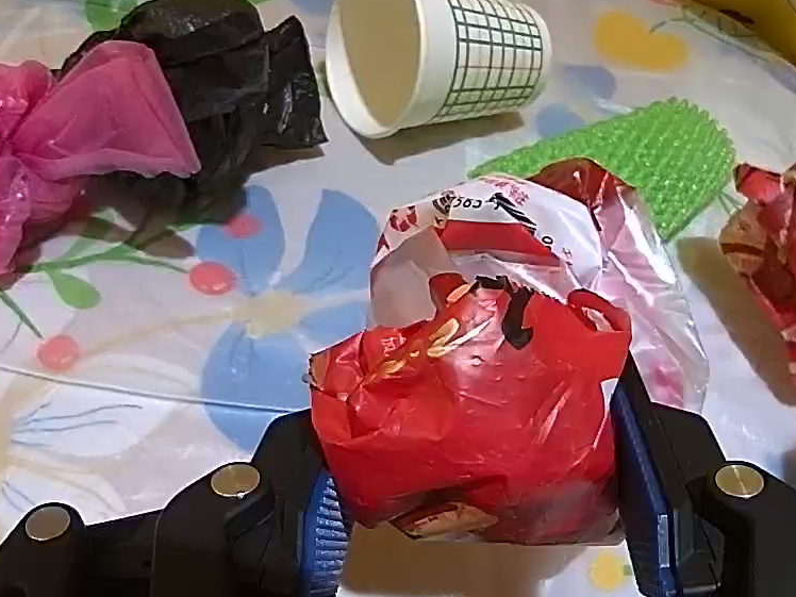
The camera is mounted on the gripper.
1. Which is physically smaller: the red plastic bag at column 469, row 419, or the paper cup?
red plastic bag
2. With respect to the picture, does the paper cup head down or up to reach the red plastic bag at column 469, row 419?
down
3. The paper cup is fixed in place. Closer to the camera or farther from it: which way does the red plastic bag at column 469, row 419 have to go to reach it?
farther
